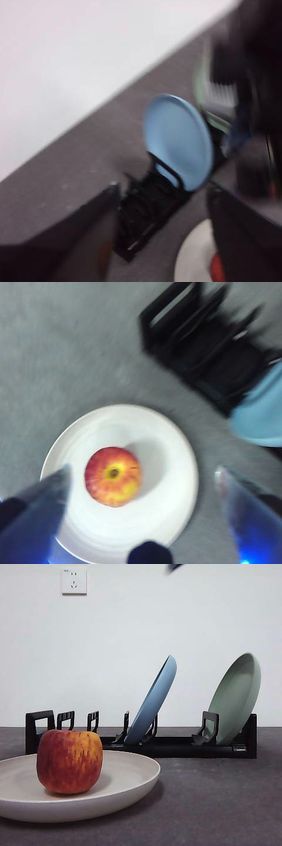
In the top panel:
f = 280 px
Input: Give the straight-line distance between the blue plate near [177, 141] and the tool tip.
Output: Approximately 436 mm.
